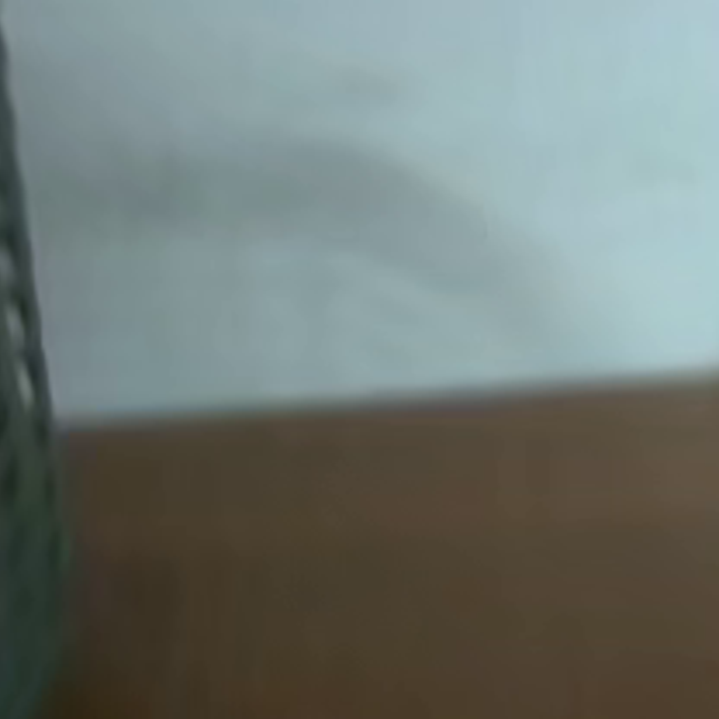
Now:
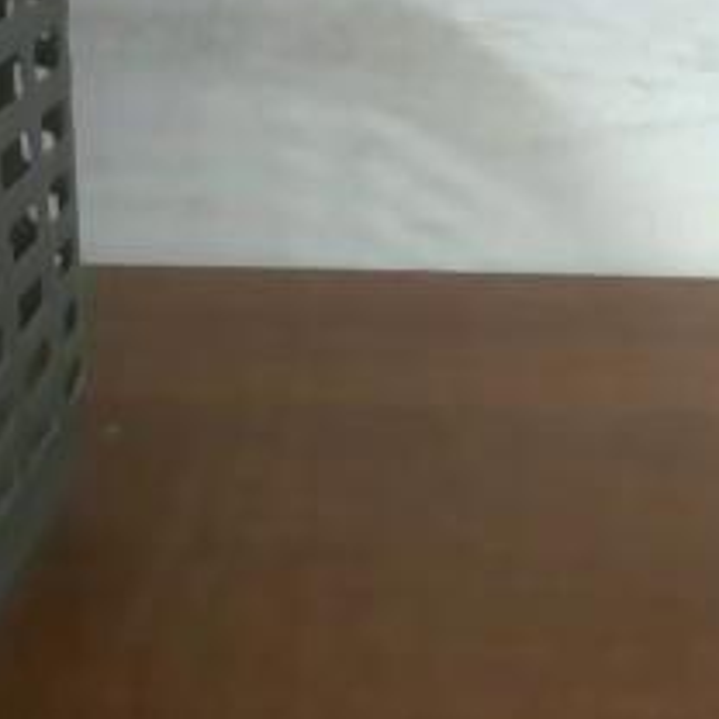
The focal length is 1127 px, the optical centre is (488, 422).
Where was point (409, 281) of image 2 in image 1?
[379, 408]
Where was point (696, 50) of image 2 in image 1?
[632, 162]
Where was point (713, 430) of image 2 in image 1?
[686, 528]
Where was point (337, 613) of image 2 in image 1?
out of view
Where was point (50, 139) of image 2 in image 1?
[16, 320]
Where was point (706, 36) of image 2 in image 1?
[640, 148]
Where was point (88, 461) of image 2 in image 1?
[76, 621]
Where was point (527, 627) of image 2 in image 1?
out of view
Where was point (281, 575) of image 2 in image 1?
out of view
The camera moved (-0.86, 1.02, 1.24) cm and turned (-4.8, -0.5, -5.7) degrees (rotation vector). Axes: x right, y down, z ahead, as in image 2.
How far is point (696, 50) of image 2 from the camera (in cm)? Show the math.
Same point in image 1: (632, 162)
Lens distortion: small
With the camera's turn undone = (632, 162) rotated by (4.8, 0.5, 5.7) degrees = (676, 77)
Shift in y = 77 - 50 = 27 px
Pixels from centre = 77 - 422 = -345 px
Depth = (focal length · move down - pixels from centre · move ahead) / shift = (1127 · 1.02 - (-345) · 1.24) / 27 = (1149.54 - (-427.8)) / 27 = 1577.34 / 27 = 58.4 cm
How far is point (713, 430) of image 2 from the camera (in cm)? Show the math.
Same point in image 1: (686, 528)
Lens distortion: small
With the camera's turn undone = (686, 528) rotated by (4.8, 0.5, 5.7) degrees = (688, 453)
Shift in x = 688 - 713 = -25 px
Pixels from centre = 688 - 488 = 200 px
Depth = (focal length · move right - pixels from centre · move ahead) / shift = (1127 · (-0.86) - 200 · 1.24) / (-25) = (-969.22 - 248) / (-25) = -1217.22 / (-25) = 48.7 cm
